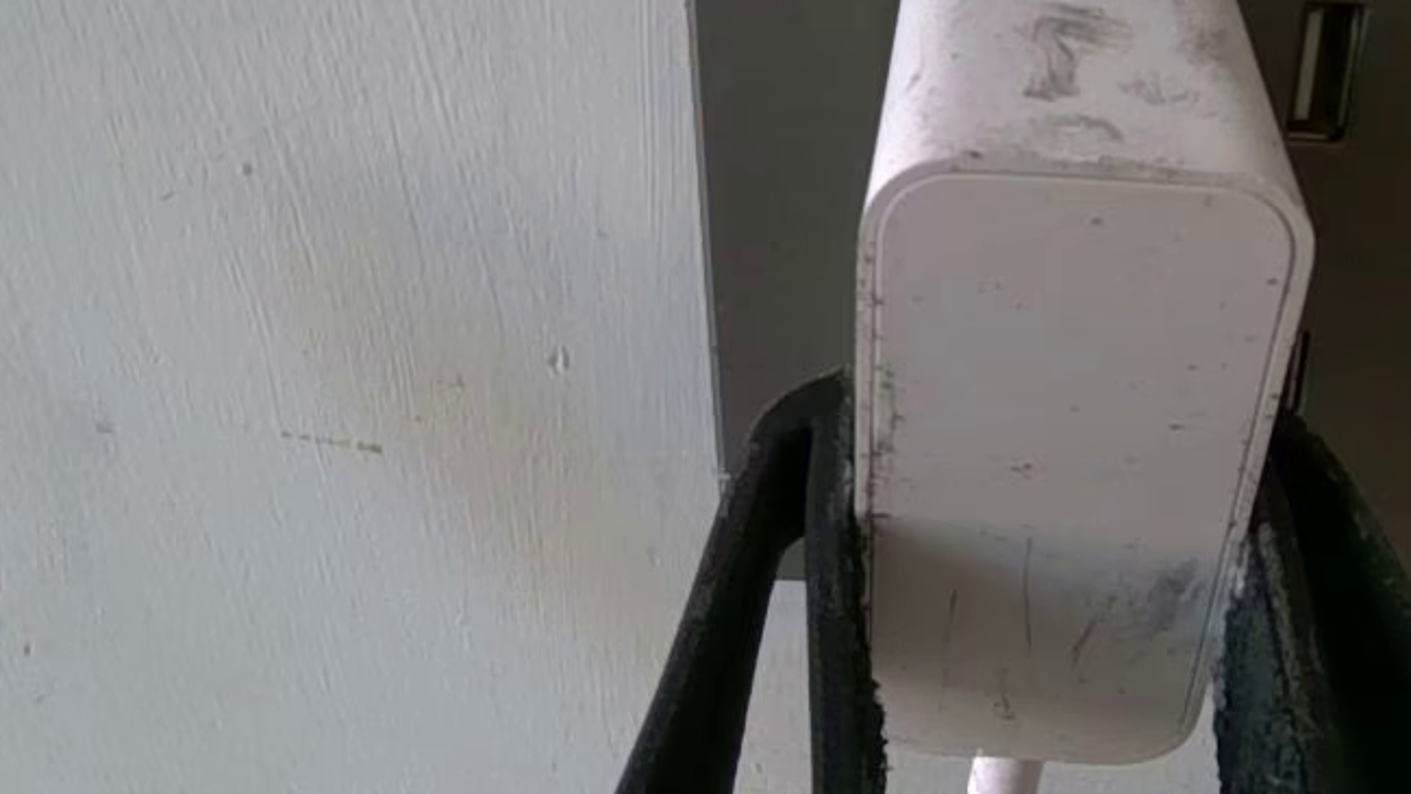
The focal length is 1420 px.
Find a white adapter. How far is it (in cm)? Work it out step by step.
Position in the image: (1085, 231)
Edges: (856, 325), (1288, 360)
Apparent size = √((1288 - 856)² + (360 - 325)²) = 433 px
True size ≈ 3.1 cm
Distance = focal length · true size / apparent size = 1420 · 3.1 / 433 = 10.2 cm
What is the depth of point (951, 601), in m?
0.118
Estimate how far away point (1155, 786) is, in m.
0.193
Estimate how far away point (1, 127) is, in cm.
16.9
